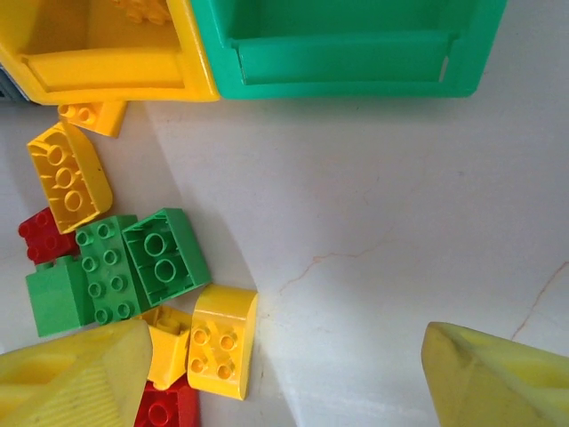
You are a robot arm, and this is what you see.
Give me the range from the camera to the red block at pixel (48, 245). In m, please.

0.215m

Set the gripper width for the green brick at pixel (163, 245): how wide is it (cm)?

3.7cm

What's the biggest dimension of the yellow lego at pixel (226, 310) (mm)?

57mm

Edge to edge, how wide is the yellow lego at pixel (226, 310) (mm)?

34mm

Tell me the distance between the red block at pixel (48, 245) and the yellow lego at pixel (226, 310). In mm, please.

122mm

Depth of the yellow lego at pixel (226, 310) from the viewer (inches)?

7.6in

